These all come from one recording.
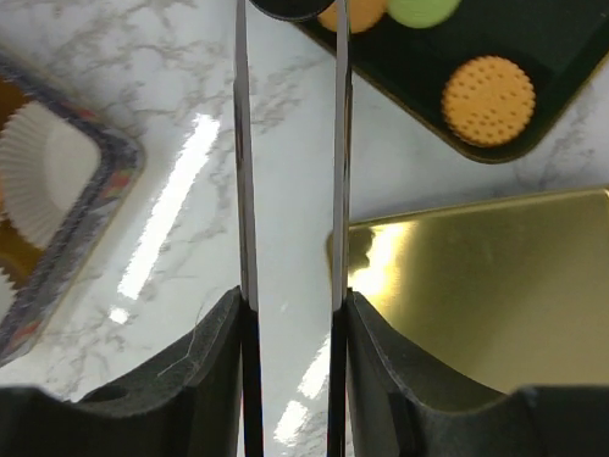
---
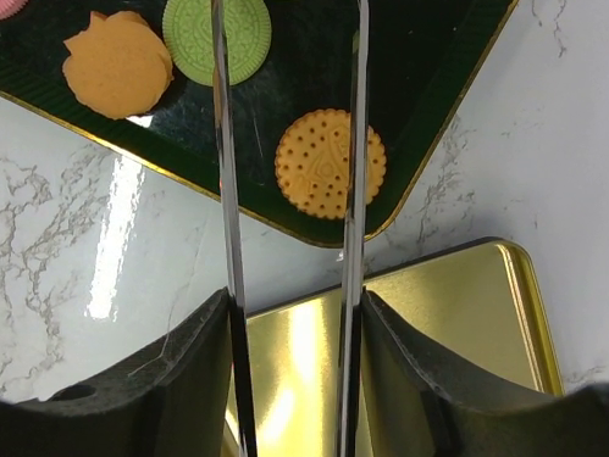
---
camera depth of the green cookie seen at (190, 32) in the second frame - 19.4 cm
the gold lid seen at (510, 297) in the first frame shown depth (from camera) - 28.7 cm
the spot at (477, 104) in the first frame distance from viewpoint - 26.1 cm
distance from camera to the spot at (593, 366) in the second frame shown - 24.9 cm
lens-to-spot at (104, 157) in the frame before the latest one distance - 24.0 cm
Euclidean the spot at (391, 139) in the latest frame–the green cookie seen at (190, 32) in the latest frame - 9.6 cm
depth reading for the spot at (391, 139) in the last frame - 21.4 cm
